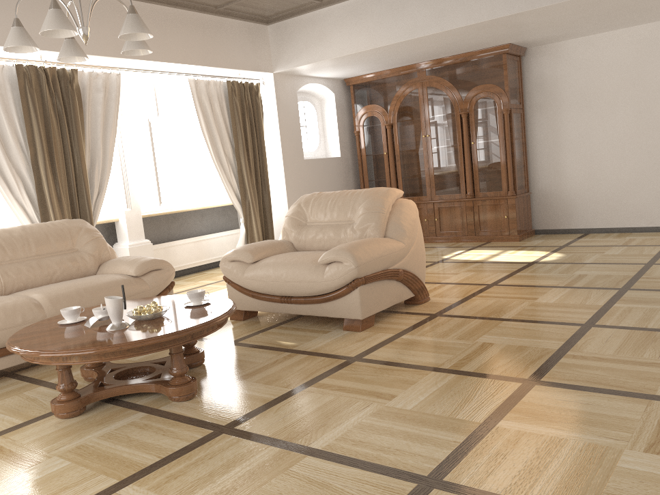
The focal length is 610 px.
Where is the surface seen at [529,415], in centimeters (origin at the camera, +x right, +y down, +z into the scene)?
(81, 68, 245)

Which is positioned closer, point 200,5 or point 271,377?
point 271,377

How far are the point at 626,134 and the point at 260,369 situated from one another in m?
5.52

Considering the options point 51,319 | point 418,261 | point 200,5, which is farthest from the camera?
point 200,5

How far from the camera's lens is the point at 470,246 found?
723cm

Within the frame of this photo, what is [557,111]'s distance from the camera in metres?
7.32

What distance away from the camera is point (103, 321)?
3215 mm

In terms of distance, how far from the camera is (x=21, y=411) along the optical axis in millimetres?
3122

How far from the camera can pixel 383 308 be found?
13.6 ft

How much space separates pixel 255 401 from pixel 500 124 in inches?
211

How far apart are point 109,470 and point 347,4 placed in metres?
5.54

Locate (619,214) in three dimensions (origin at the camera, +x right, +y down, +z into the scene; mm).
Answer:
(3393, -384, 7092)

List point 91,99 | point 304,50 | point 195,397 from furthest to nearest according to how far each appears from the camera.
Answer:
point 304,50 → point 91,99 → point 195,397

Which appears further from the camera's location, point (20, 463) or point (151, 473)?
point (20, 463)

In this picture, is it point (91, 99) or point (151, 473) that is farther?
point (91, 99)

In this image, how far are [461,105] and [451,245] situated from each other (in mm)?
1726

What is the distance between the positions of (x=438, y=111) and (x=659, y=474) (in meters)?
6.24

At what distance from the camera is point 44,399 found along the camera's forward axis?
3267mm

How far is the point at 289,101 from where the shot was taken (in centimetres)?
753

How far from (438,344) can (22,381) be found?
2.50 metres

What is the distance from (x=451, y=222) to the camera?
7.74m

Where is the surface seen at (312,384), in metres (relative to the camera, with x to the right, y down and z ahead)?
(-0.09, 0.70, 3.07)

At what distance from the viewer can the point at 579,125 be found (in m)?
7.20
